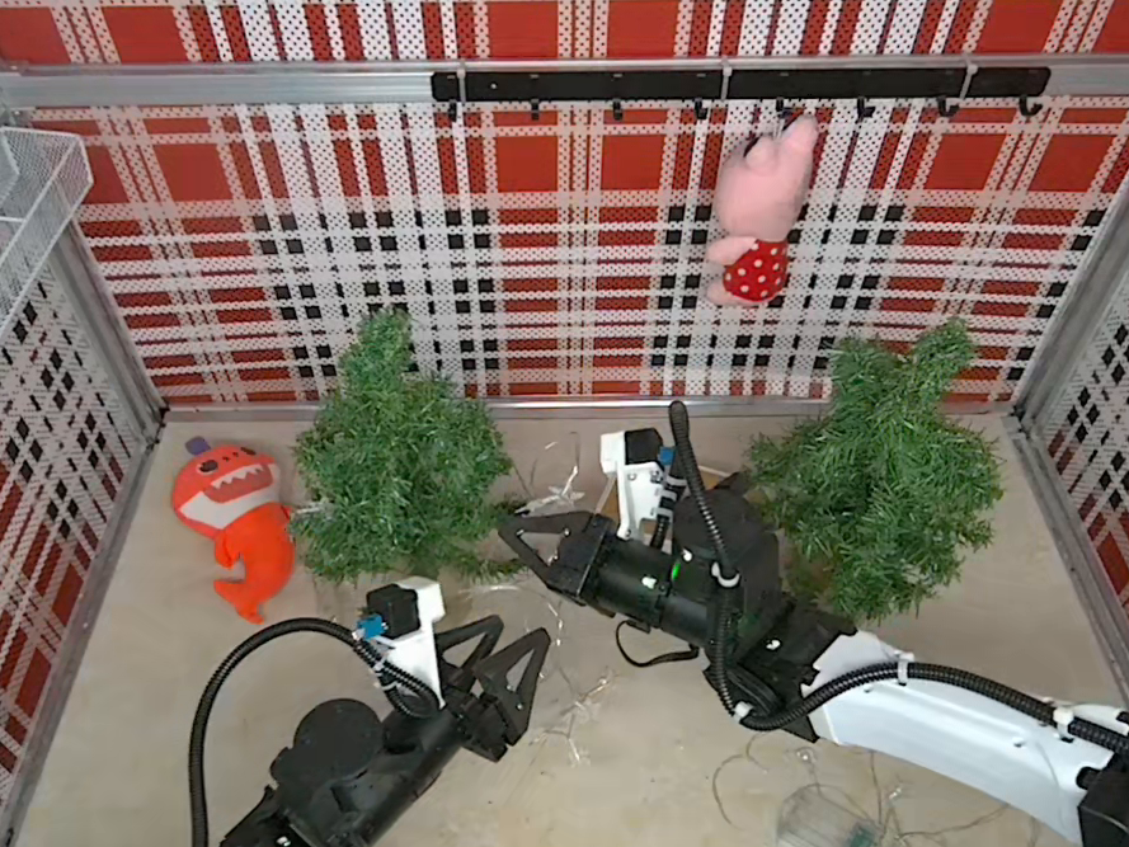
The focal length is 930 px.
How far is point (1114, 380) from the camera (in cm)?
110.6
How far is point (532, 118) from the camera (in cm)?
89.6
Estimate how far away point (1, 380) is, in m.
0.962
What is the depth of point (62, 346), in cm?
108.3
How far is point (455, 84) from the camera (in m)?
0.895
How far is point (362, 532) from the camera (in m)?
0.800
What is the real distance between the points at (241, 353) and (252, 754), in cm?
53.2
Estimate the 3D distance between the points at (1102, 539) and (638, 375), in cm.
61.1
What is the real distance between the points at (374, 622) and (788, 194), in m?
0.615
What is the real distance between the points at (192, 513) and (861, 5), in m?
0.867
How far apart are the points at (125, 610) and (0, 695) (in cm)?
15.4
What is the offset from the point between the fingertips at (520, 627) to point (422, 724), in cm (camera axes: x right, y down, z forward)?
-6.8, 5.8, -8.3
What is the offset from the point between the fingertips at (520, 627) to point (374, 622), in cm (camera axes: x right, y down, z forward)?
-9.9, -1.8, -10.5
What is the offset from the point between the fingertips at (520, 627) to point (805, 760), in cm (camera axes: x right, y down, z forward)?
27.6, 15.3, 16.2
